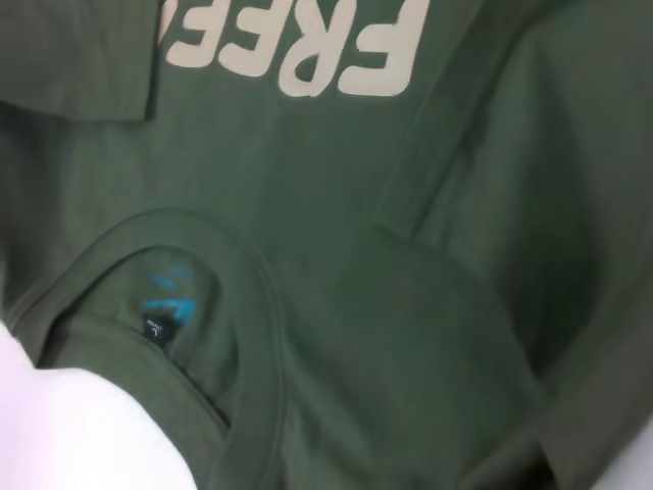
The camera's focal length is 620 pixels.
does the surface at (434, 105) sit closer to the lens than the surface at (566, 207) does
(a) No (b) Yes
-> a
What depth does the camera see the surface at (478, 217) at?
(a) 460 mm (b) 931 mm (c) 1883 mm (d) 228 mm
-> d
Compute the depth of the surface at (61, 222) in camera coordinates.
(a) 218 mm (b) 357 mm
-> b
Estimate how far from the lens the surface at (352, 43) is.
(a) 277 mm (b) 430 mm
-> a
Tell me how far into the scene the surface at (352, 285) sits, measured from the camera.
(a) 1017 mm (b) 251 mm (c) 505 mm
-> b
